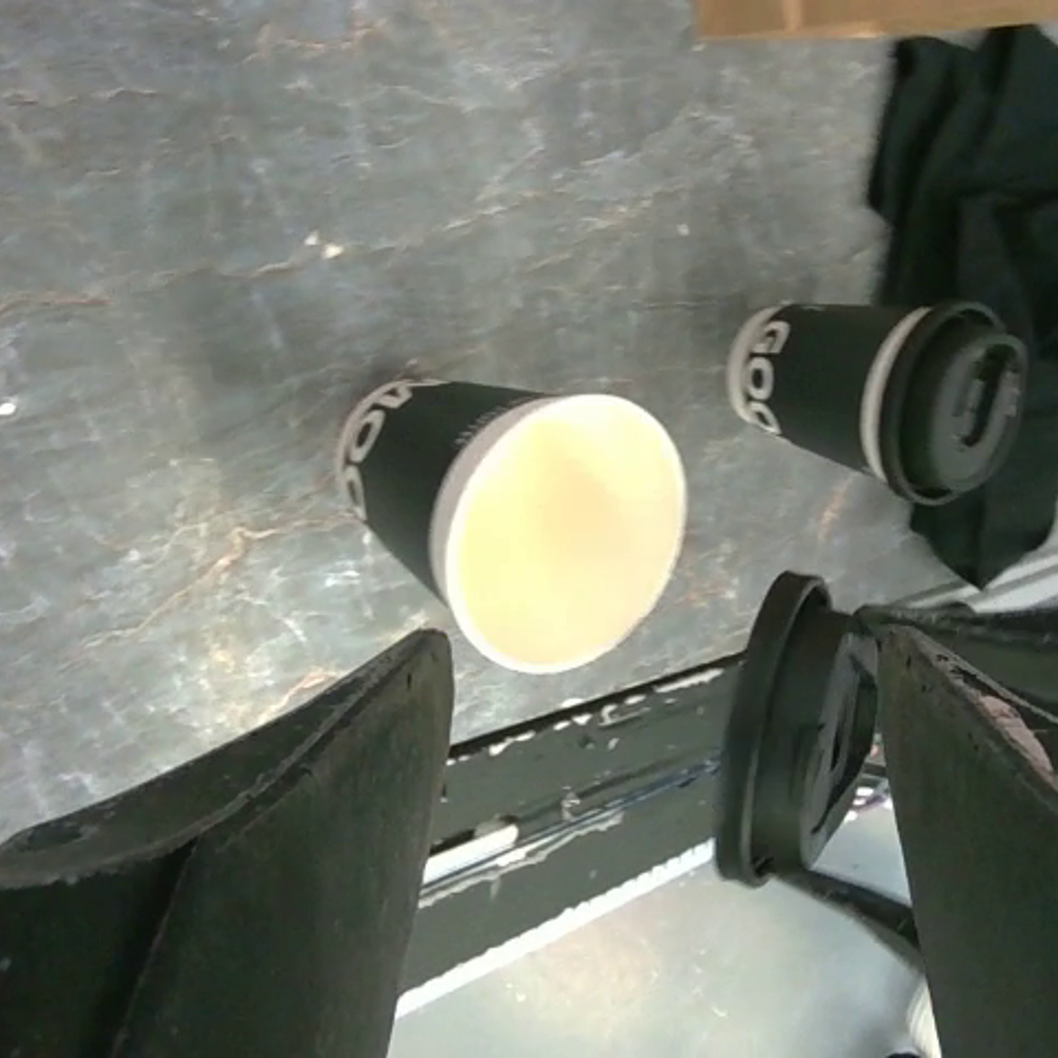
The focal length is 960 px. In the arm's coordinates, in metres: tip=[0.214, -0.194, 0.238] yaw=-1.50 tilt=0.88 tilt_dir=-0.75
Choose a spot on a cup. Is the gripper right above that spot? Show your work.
Cup: at (512, 486)
Going straight down, the gripper lands at: (202, 418)
Gap right in the image ≈ 0.051 m
Gap up in the image ≈ -0.011 m
Image right, in the arm's axes = (cos(yaw), sin(yaw)) = (cos(-1.50), sin(-1.50)) = (0.071, -0.997)
Image up, in the arm's axes = (-sin(yaw), cos(yaw)) = (0.997, 0.071)
Move = gap right × image right + gap up × image up = 0.051 × (0.071, -0.997) + (-0.011) × (0.997, 0.071) = (-0.007, -0.052) m
Target = tip + move = (0.214, -0.194) + (-0.007, -0.052) = (0.207, -0.246) m
Distance to move = √((-0.007)² + (-0.052)²) = 0.052 m
Lined up (within 0.02 m)? 0.052 ≥ 0.02, so no
